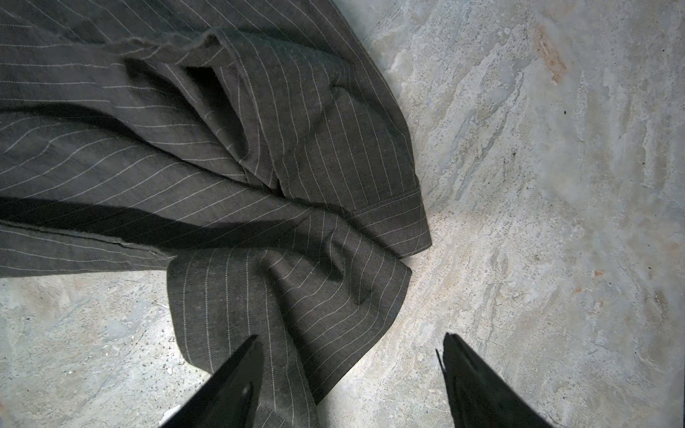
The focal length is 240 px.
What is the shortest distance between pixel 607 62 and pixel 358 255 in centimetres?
30.5

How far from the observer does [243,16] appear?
21.2 cm

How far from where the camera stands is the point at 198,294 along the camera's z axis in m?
0.152

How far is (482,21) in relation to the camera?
0.750 ft

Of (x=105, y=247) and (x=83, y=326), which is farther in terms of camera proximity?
(x=83, y=326)

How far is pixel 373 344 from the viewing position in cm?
21.1

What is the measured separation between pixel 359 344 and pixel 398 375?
51 mm

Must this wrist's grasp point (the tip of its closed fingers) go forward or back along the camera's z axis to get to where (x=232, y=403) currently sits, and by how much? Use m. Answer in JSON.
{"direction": "back", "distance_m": 0.028}

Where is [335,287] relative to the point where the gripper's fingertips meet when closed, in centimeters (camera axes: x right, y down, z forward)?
(-0.9, 0.5, 9.2)

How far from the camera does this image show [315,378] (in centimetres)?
21.3

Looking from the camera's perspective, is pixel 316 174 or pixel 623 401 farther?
pixel 623 401

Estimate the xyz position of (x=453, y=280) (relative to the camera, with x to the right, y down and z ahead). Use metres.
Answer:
(0.098, 0.061, 0.226)

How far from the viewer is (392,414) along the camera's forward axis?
22.1cm

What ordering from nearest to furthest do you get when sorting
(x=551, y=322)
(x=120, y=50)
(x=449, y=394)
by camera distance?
(x=449, y=394), (x=120, y=50), (x=551, y=322)

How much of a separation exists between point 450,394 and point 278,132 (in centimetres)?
16.0

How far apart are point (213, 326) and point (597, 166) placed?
358 millimetres

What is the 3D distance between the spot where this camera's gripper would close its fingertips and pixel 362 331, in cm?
11.8

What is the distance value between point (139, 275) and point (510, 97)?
14.52 inches

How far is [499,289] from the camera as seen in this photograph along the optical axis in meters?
0.228

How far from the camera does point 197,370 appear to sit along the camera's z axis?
8.30 inches

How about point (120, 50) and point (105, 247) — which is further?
point (105, 247)

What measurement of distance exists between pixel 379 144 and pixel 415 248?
9.1 centimetres

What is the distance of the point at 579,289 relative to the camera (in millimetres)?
234

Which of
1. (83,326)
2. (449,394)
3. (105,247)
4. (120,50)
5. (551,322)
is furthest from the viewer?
(551,322)

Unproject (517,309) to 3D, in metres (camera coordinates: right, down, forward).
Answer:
(0.161, 0.088, 0.229)

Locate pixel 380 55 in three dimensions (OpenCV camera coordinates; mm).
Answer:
(29, -134, 222)

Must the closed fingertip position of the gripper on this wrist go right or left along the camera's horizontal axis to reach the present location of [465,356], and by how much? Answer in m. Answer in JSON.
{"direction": "right", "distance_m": 0.036}
